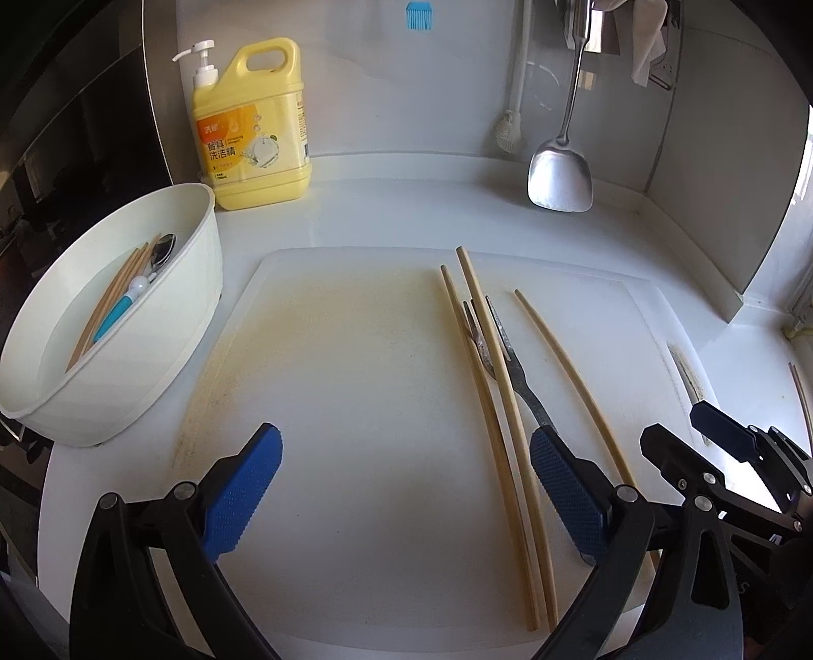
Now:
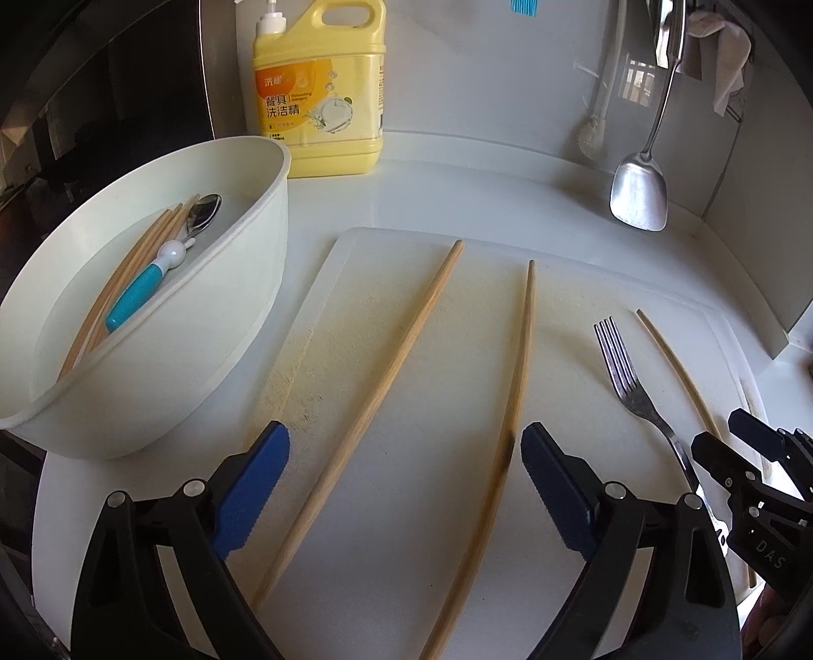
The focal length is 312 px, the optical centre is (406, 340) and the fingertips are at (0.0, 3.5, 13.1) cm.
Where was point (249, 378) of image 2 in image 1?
[194, 374]
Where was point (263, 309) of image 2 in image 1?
[203, 321]
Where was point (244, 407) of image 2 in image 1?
[190, 394]
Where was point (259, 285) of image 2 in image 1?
[197, 302]
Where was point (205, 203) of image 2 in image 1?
[163, 242]
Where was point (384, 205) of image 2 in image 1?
[320, 224]
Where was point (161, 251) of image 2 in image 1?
[131, 284]
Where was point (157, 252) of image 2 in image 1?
[128, 285]
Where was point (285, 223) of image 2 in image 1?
[219, 252]
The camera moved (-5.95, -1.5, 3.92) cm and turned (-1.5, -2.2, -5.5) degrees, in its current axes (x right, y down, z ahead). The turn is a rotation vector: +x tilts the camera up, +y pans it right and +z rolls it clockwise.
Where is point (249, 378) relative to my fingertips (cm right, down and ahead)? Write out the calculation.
Same point in image 1: (194, 374)
Lens distortion: too large to triangulate
Depth ≈ 14.7 cm
Right of the camera ≈ -8.2 cm
Down from the camera ≈ 2.0 cm
From the fingertips = (right, down, depth) − fingertips = (-8.2, 2.0, 14.7) − (0.0, 3.5, 13.1) = (-8.2, -1.5, 1.6) cm
Would closing now pinch that exact spot? no
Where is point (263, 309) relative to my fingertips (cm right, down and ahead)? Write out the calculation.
Same point in image 1: (203, 321)
Lens distortion: too large to triangulate
Depth ≈ 15.6 cm
Right of the camera ≈ -7.8 cm
Down from the camera ≈ -1.6 cm
From the fingertips = (right, down, depth) − fingertips = (-7.8, -1.6, 15.6) − (0.0, 3.5, 13.1) = (-7.8, -5.1, 2.5) cm
Would closing now pinch that exact spot? no
